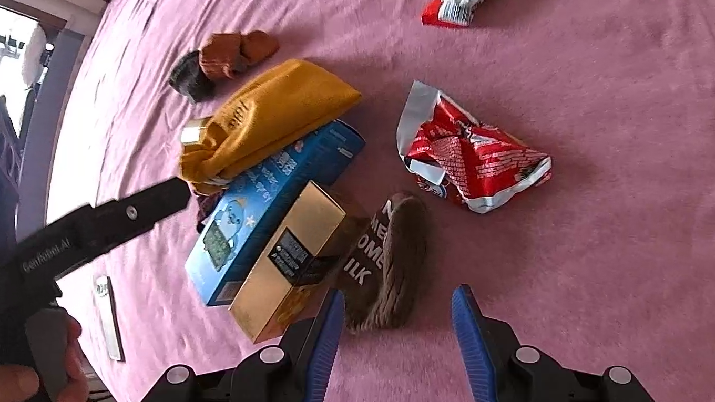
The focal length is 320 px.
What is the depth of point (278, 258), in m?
0.203
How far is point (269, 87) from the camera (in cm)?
18.8
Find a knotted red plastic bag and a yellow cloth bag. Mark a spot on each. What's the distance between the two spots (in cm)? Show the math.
Knotted red plastic bag: at (469, 162), depth ≈ 17.9 cm
Yellow cloth bag: at (294, 98), depth ≈ 18.4 cm
Difference in the image plane ≈ 11.3 cm
Depth difference = 18.4 - 17.9 = 0.5 cm
Straight-line distance = √(difference in the image plane² + depth difference²) = √(11.3² + 0.5²) = 11.3 cm
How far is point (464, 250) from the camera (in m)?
0.197
